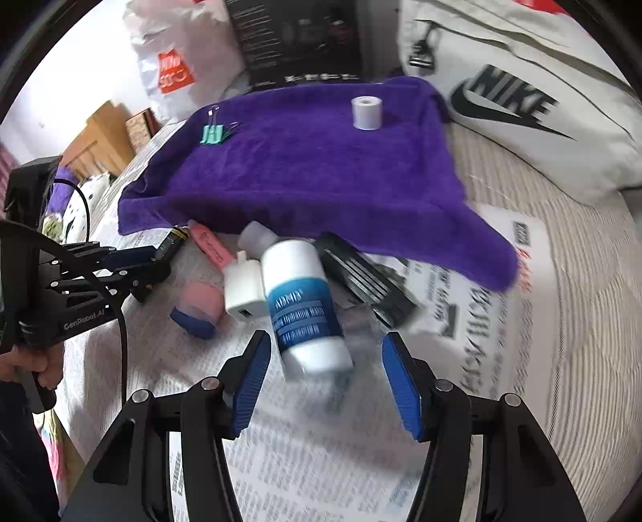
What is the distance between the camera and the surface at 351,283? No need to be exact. roughly 0.15 m
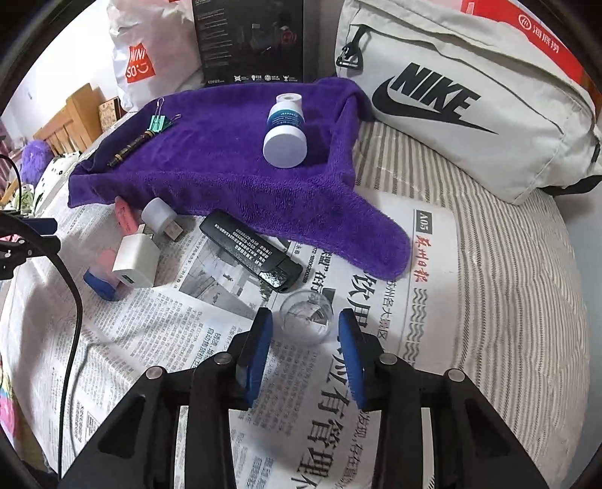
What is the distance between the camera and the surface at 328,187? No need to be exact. roughly 0.12 m
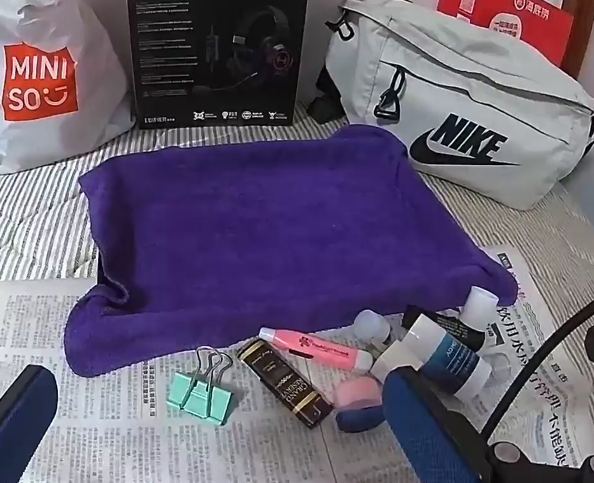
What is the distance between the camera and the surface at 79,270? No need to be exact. roughly 0.31 m
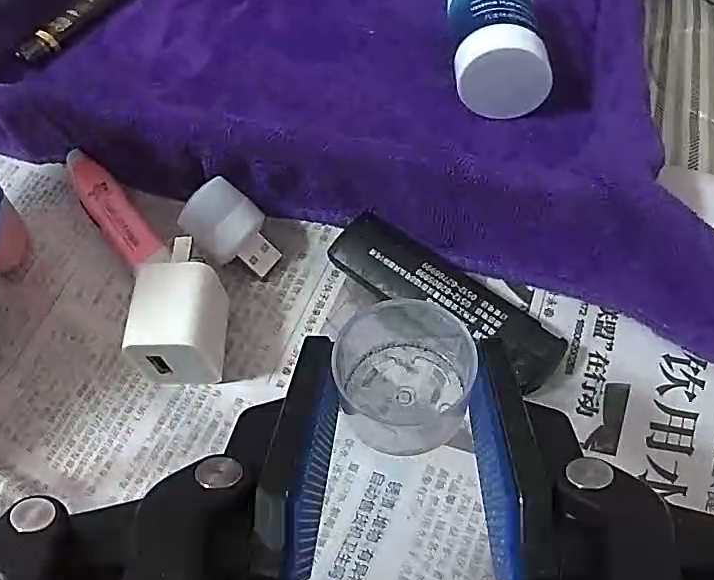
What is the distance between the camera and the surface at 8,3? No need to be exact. roughly 0.28 m
